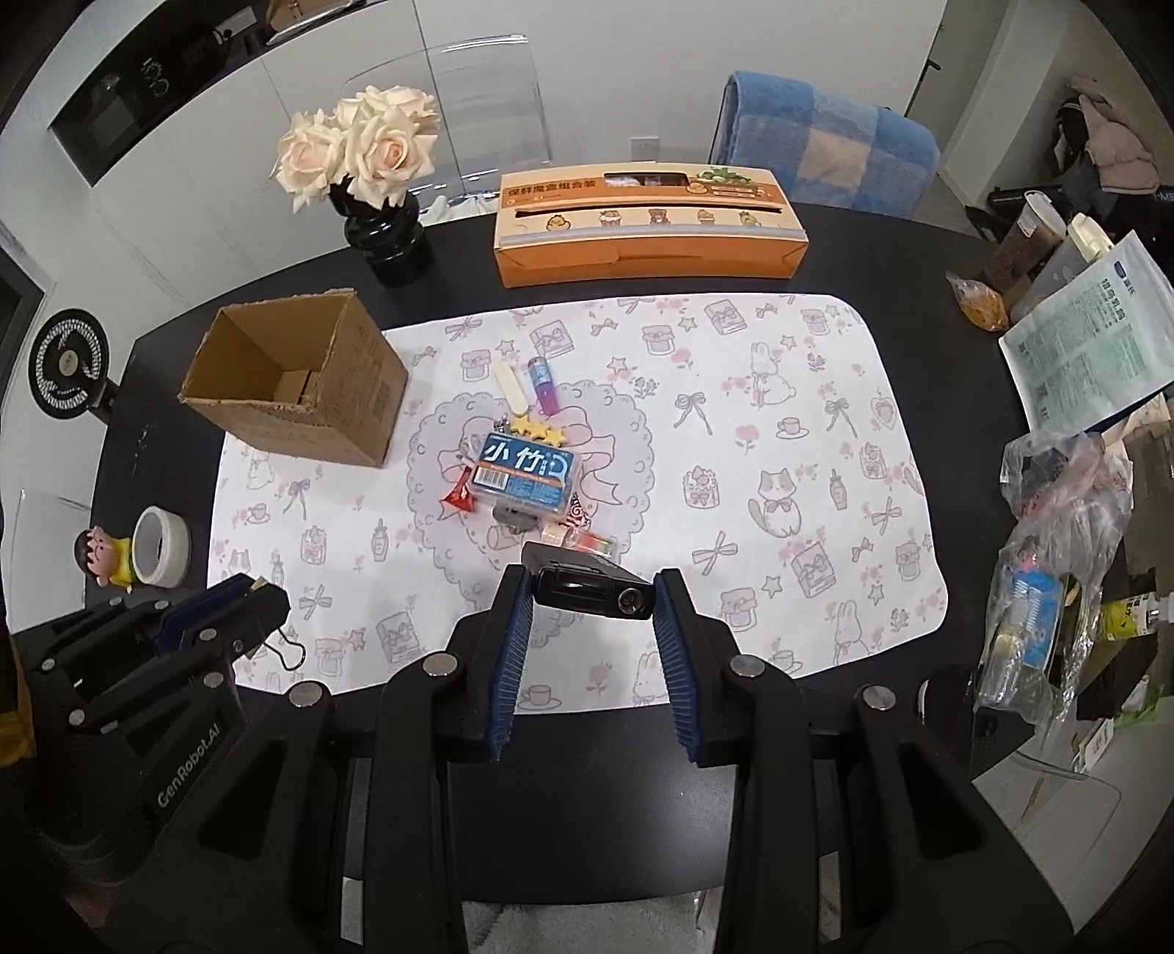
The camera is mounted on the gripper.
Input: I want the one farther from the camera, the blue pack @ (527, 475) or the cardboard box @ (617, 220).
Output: cardboard box
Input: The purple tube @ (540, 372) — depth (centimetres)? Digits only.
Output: 41.4
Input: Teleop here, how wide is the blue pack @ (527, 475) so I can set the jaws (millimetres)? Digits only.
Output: 56
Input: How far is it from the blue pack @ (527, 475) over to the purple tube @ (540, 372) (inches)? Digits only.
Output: 4.3
